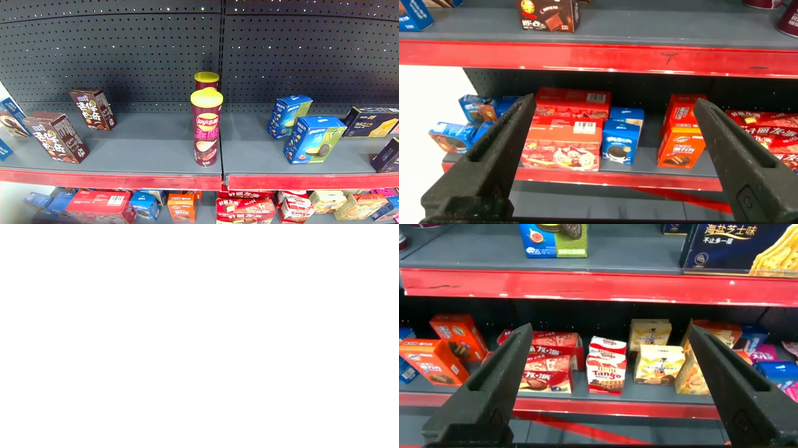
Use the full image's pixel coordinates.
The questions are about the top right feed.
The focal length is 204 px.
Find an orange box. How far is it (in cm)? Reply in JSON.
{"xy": [680, 134], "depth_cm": 54.0}
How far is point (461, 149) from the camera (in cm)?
64.7
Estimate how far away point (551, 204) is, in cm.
96.2
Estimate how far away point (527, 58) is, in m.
0.32
